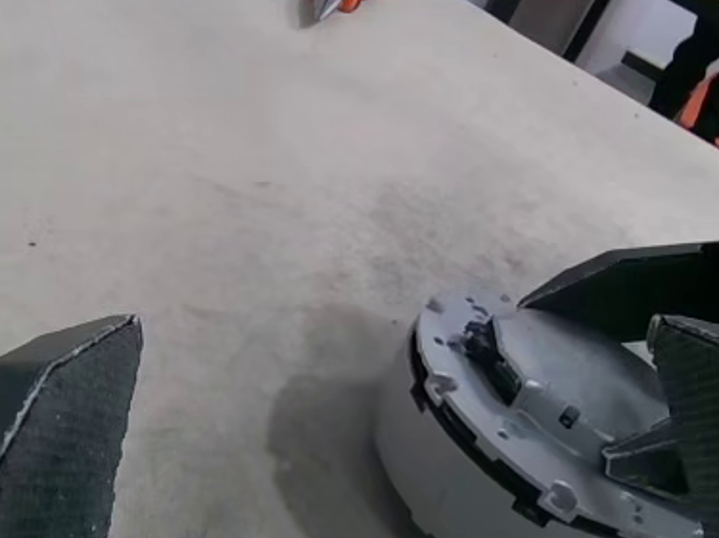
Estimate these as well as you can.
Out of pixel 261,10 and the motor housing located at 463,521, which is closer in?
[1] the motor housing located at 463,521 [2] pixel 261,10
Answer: [1]
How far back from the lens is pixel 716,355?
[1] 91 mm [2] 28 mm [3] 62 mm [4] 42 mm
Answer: [1]
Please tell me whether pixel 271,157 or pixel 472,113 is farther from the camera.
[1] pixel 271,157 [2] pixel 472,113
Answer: [2]
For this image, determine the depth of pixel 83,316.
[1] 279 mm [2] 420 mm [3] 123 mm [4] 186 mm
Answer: [4]
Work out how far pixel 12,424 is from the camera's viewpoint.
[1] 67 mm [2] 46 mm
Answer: [1]
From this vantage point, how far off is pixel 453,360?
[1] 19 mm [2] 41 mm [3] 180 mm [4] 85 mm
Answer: [3]
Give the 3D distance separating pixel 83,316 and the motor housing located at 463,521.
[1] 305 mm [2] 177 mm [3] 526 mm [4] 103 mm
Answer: [4]
